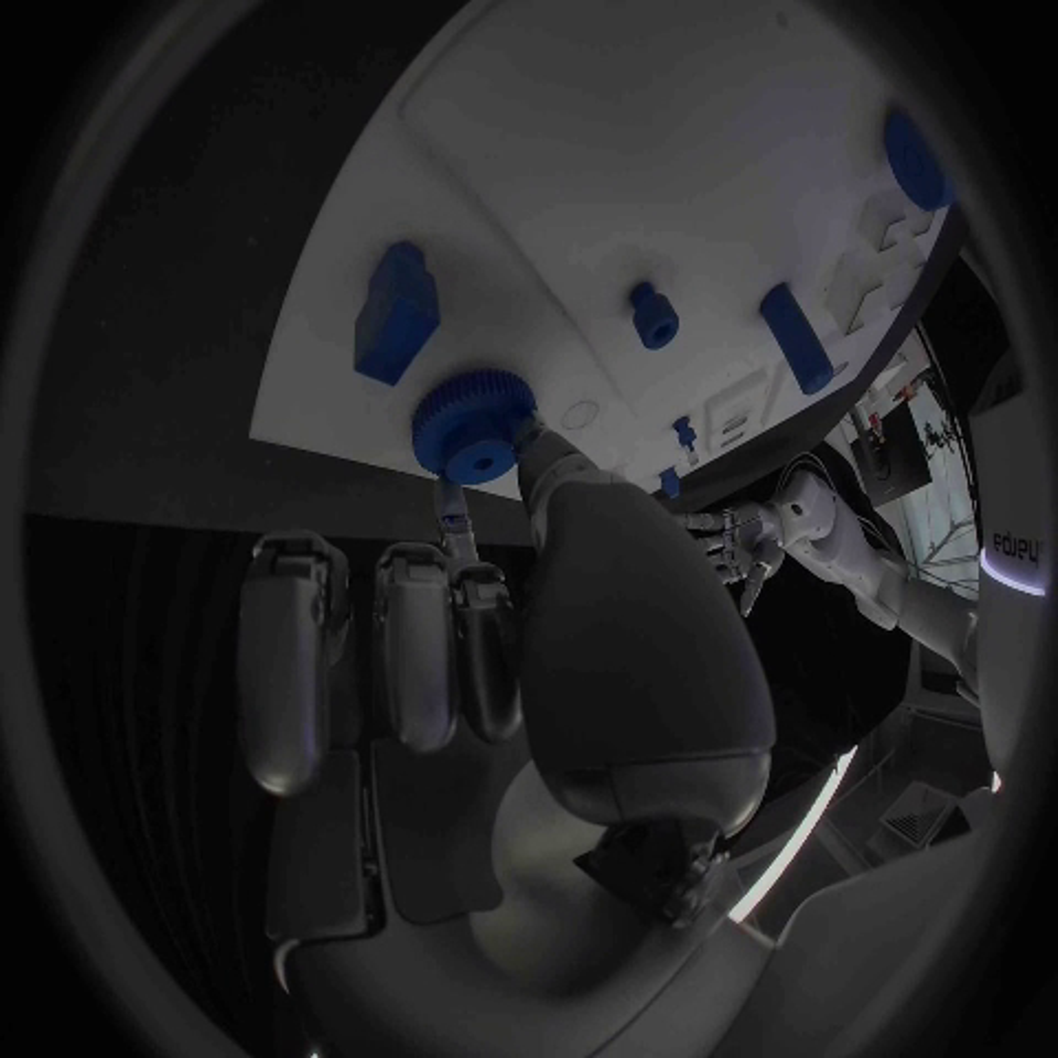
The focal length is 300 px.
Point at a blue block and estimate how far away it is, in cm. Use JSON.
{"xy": [400, 309], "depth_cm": 5.5}
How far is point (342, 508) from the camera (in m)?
0.176
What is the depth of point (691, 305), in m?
0.088
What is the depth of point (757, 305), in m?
0.090
